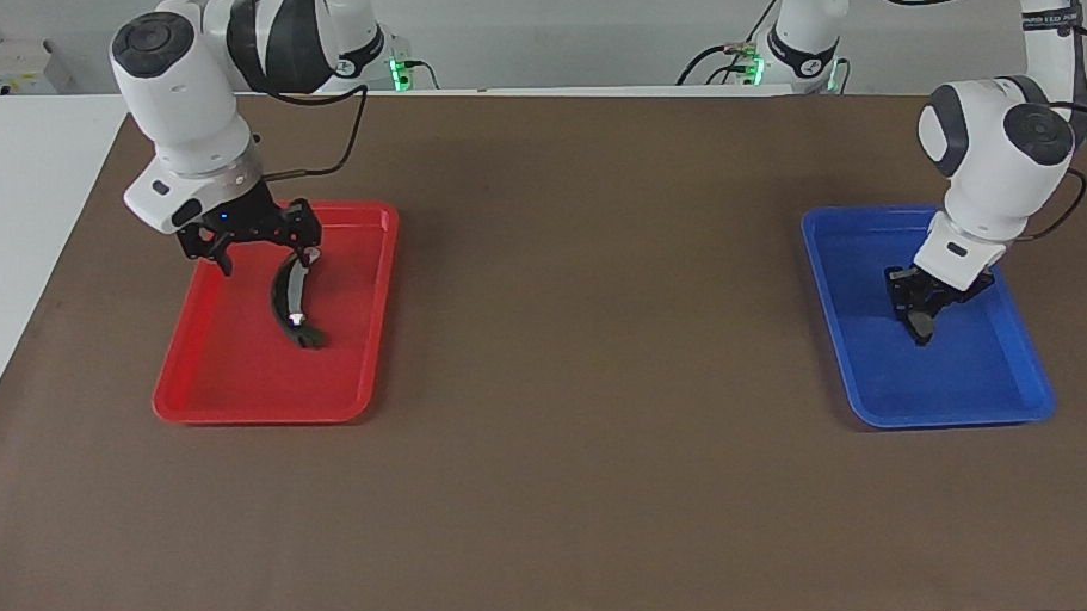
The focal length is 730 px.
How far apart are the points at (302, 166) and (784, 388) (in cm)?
78.8
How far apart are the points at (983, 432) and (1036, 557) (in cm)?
14.6
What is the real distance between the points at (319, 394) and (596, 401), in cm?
34.9
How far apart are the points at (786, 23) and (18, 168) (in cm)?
126.4
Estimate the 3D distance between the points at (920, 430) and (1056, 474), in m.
0.164
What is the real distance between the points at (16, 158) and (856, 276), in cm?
128.6
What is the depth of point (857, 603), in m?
0.795
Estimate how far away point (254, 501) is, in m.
0.849
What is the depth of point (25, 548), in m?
0.814
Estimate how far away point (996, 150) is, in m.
0.738
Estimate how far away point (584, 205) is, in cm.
110.7
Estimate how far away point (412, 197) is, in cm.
111.2
